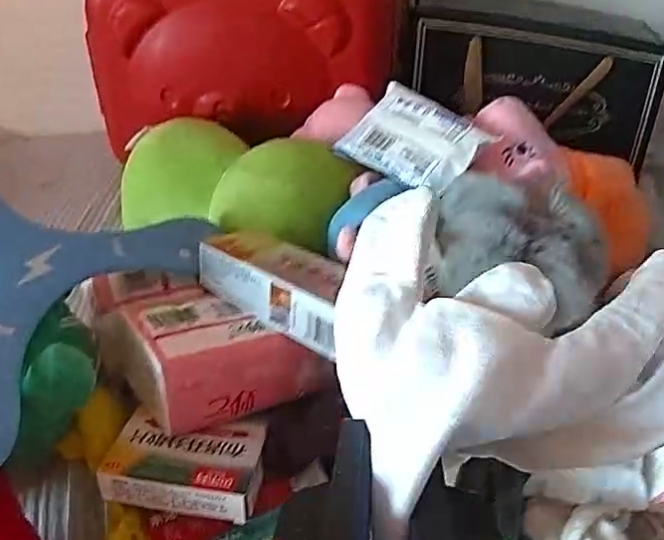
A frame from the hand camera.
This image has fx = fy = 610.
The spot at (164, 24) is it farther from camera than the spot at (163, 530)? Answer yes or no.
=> yes
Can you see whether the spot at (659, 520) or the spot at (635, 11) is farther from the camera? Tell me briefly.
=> The spot at (635, 11), I'd say.
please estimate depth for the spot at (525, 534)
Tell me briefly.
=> Close to 29.2 cm.
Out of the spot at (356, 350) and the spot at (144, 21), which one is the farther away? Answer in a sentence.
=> The spot at (144, 21) sits farther back.
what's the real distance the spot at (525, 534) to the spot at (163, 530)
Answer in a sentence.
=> That's roughly 19.4 cm.
